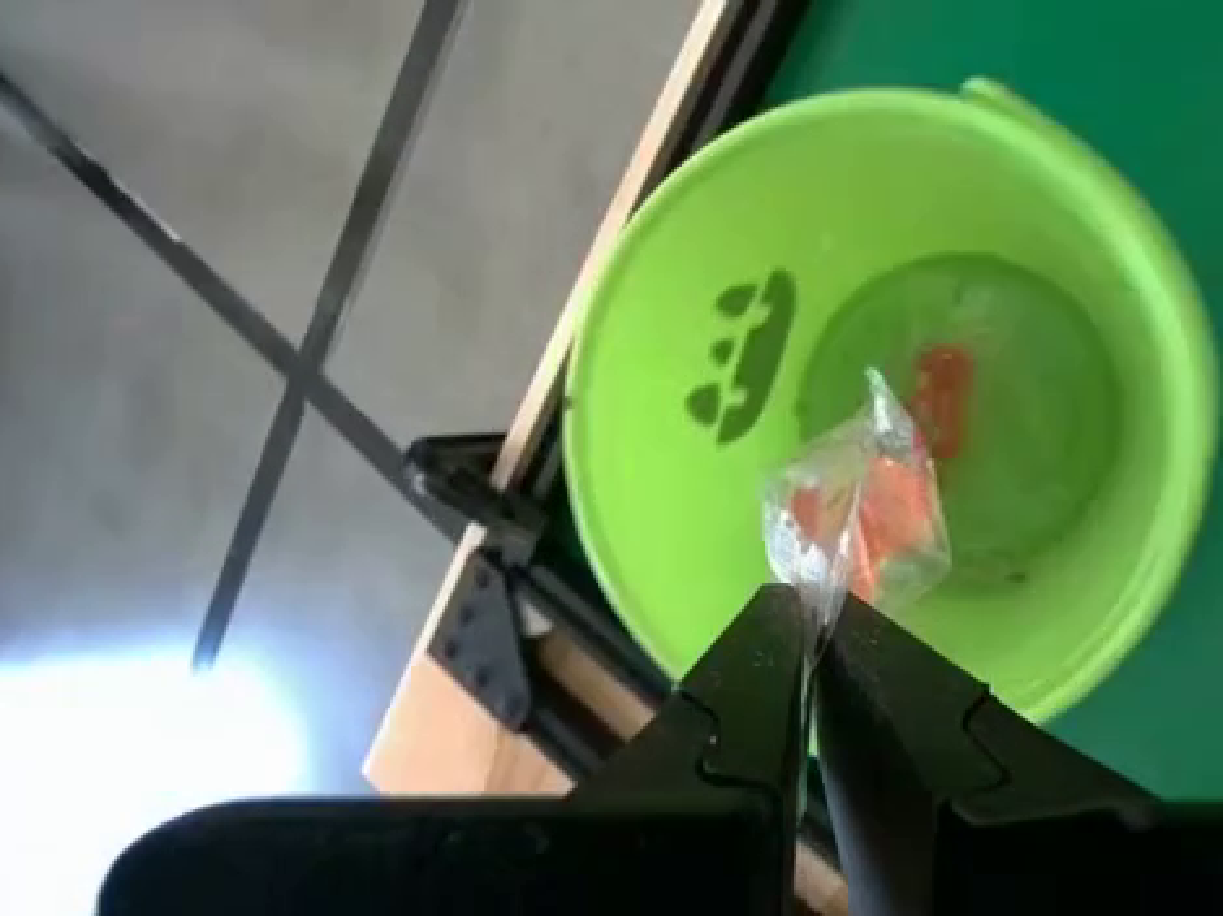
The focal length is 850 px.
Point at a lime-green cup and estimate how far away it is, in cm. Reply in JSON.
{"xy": [888, 225], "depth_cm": 25.1}
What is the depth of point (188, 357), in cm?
185.2
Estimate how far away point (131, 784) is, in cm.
221.2
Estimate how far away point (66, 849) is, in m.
2.420
